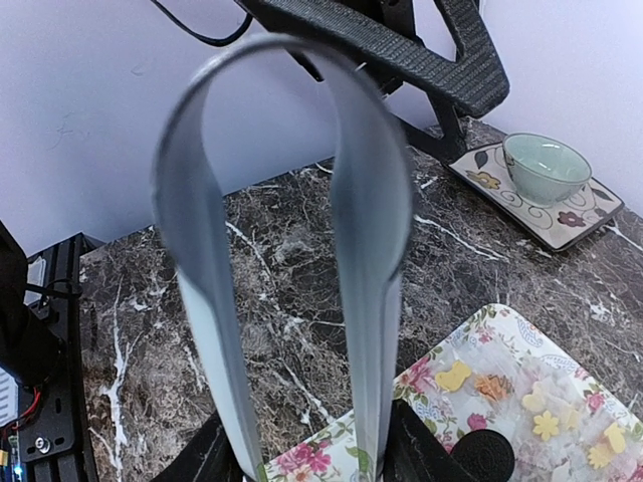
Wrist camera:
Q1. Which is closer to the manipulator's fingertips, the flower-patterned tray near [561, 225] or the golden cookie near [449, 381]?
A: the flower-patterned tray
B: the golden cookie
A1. B

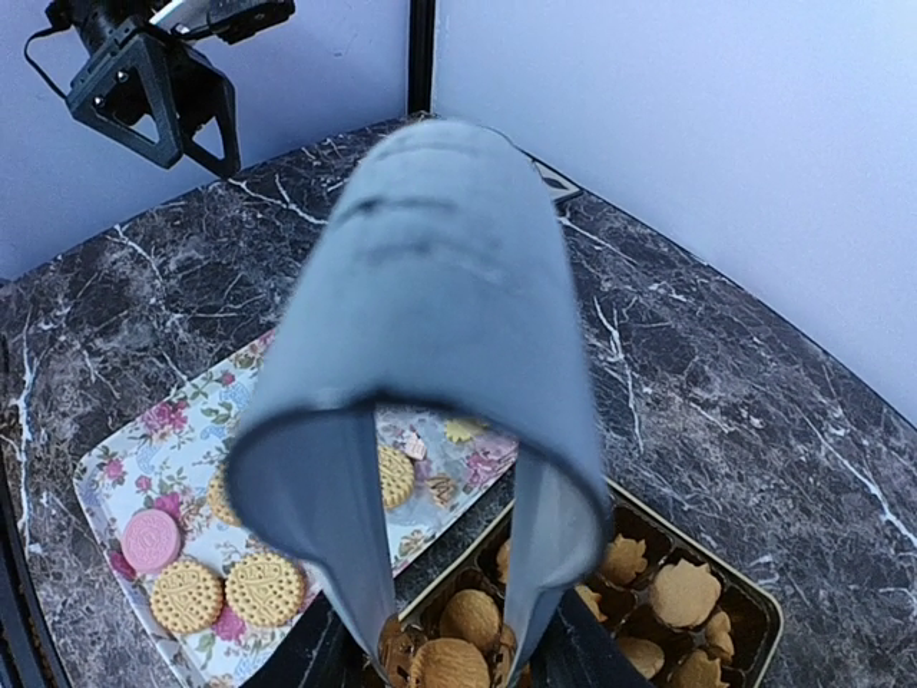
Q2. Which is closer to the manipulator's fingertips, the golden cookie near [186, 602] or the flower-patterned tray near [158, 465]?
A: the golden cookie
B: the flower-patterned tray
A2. A

